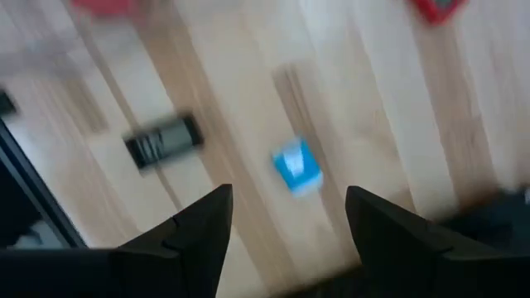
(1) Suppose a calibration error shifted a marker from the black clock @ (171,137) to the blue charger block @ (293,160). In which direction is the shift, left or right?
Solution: right
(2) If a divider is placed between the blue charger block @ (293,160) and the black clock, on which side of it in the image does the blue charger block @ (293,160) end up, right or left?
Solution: right
